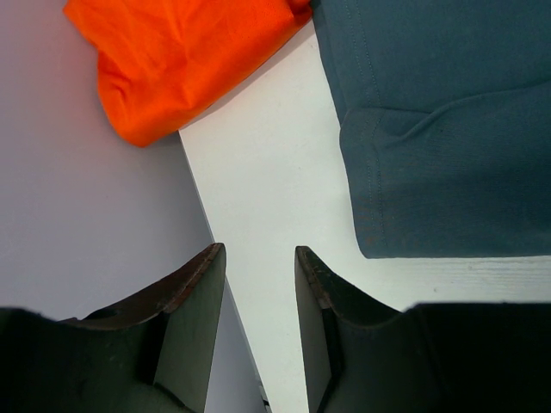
How far from the camera would you say the spot at (443, 301) is? Give it in centimetres.
Answer: 21.6 cm, roughly.
Would the spot at (155, 159) be more than 21 cm from the camera in this shot? Yes or no?
Answer: yes
how far is the spot at (138, 381) from the spot at (195, 265) in real life
Give it in centimetres.
Answer: About 5.5 cm, straight-line.
How far away from the viewer does the spot at (109, 90) sit? Give it in centimetres.
Answer: About 33.8 cm from the camera.
